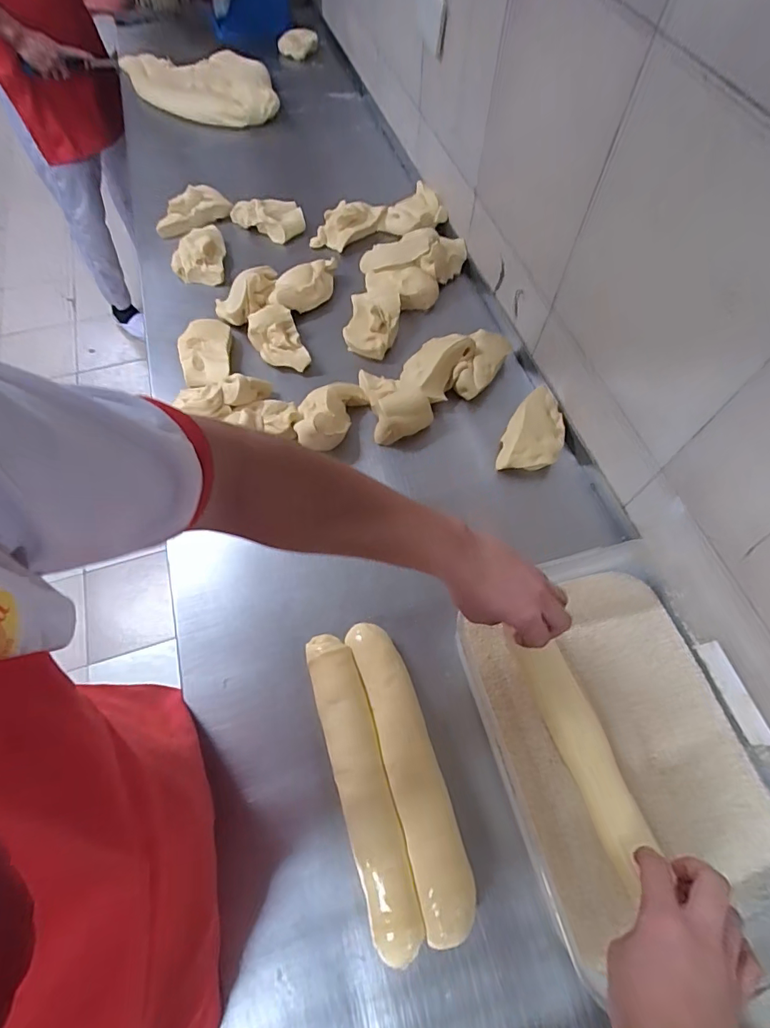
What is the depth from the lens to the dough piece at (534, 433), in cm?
70.4
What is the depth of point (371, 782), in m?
0.48
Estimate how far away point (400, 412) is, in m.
0.71
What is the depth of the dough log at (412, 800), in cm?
50.6
